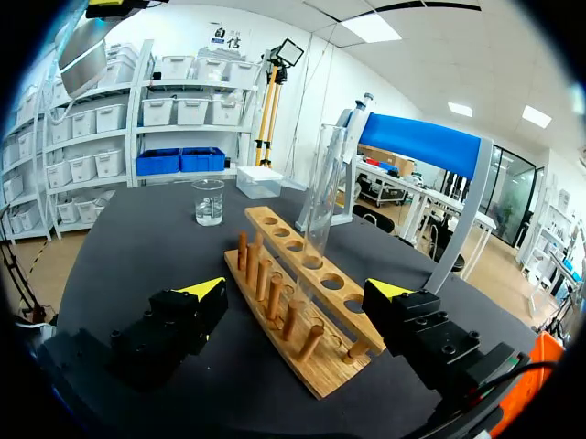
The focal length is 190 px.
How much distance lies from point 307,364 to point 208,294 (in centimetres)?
13.3

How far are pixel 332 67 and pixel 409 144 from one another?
3.10 metres

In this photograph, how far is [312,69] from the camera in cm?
224.1

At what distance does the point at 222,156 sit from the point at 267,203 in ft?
4.24

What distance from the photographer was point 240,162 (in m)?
2.19

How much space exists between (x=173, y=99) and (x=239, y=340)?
172.3 centimetres

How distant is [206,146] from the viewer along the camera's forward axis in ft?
6.53

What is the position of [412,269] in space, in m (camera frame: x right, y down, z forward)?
(0.233, 0.113, 0.328)

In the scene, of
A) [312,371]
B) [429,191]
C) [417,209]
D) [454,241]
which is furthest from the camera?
[417,209]

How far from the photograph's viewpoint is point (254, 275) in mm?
226

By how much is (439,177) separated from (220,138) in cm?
553.3

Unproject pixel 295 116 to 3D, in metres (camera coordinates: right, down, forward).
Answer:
(-0.023, -1.348, 2.446)

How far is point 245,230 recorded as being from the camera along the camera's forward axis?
38.2cm

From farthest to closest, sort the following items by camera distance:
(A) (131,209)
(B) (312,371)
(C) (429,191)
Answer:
(C) (429,191)
(A) (131,209)
(B) (312,371)

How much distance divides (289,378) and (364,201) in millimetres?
3456

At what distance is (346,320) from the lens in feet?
0.41

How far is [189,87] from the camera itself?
4.354 feet

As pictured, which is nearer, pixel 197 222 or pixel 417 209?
pixel 197 222

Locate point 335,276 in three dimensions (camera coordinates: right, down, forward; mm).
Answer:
(36, 58, 169)

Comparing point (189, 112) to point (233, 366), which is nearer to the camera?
point (233, 366)

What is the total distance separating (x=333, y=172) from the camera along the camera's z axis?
0.14 meters

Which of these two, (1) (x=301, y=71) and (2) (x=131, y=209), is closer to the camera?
(2) (x=131, y=209)

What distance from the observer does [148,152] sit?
152.2cm
